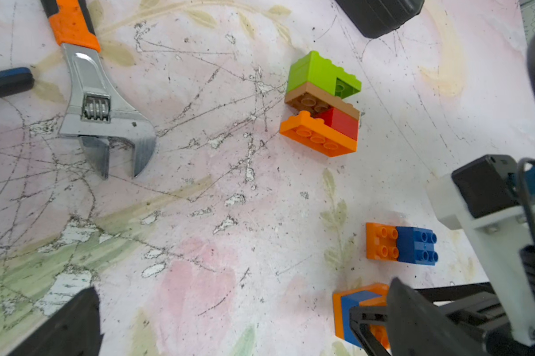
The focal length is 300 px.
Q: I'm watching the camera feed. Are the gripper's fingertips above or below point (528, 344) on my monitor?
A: Above
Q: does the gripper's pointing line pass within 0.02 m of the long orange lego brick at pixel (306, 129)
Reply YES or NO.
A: NO
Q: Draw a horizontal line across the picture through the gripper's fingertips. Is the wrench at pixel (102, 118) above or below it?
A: Above
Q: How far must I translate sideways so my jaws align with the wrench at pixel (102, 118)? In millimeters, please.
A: Left by 90 mm
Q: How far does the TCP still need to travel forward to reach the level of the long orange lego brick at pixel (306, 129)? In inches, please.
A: 6.4 in
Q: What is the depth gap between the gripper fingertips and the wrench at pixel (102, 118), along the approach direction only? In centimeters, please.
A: 11.0 cm
